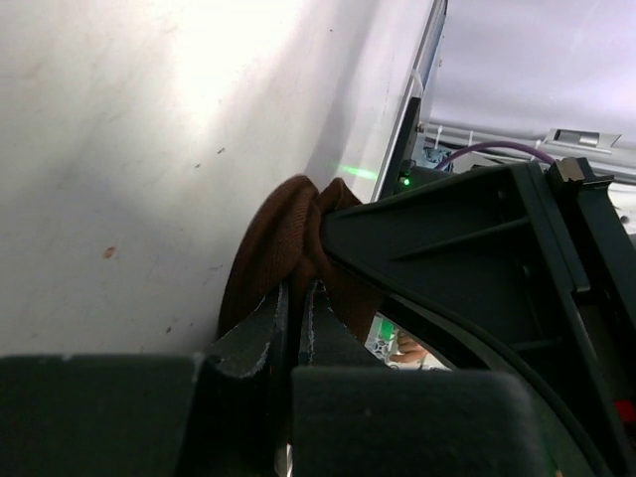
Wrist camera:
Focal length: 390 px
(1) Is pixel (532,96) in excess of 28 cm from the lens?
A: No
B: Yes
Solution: B
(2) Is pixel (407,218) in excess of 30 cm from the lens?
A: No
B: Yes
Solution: A
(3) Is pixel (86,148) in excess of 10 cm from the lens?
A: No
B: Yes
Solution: A
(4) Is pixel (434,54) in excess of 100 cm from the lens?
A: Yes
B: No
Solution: B
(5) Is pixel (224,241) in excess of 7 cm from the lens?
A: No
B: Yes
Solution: B
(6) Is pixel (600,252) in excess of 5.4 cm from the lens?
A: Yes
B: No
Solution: A
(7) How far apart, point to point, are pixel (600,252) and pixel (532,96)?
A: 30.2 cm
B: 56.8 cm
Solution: B
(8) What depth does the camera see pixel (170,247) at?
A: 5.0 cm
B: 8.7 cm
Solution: B
